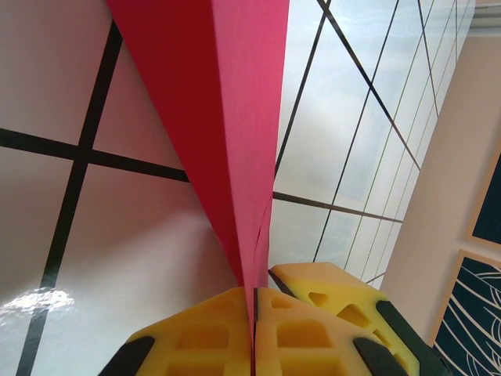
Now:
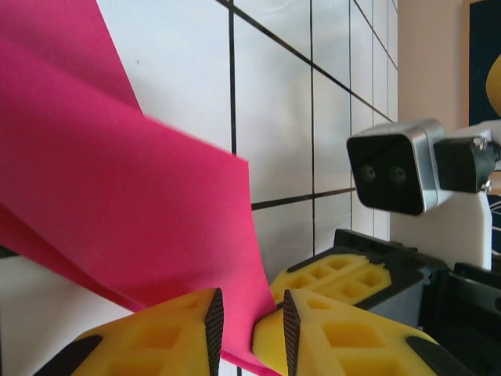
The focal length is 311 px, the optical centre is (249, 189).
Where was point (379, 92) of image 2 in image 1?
[416, 132]
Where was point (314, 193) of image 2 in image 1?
[333, 204]
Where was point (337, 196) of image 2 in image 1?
[349, 215]
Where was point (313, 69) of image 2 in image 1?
[370, 91]
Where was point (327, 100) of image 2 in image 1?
[371, 124]
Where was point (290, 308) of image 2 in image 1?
on the gripper
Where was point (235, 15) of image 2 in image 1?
[327, 17]
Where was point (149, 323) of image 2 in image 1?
on the gripper
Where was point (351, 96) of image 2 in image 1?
[391, 128]
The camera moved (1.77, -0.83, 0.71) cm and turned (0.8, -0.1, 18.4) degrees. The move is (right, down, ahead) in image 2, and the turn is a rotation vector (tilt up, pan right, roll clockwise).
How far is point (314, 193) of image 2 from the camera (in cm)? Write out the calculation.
Same point in image 1: (333, 204)
Lens distortion: small
Corrected for the turn = (333, 204) rotated by (-0.8, 0.1, -18.4) degrees = (335, 181)
Shift in x = 335 - 314 = 21 px
Pixels from centre = 335 - 249 = 86 px
Depth = (focal length · move right - pixels from centre · move ahead) / shift = (311 · 1.77 - 86 · 0.71) / 21 = (550.47 - 61.06) / 21 = 489.41 / 21 = 23.3 cm
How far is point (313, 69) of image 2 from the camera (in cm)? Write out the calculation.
Same point in image 1: (370, 91)
Lens distortion: small
Corrected for the turn = (370, 91) rotated by (-0.8, 0.1, -18.4) degrees = (334, 63)
Shift in x = 334 - 313 = 21 px
Pixels from centre = 334 - 249 = 85 px
Depth = (focal length · move right - pixels from centre · move ahead) / shift = (311 · 1.77 - 85 · 0.71) / 21 = (550.47 - 60.35) / 21 = 490.12 / 21 = 23.3 cm
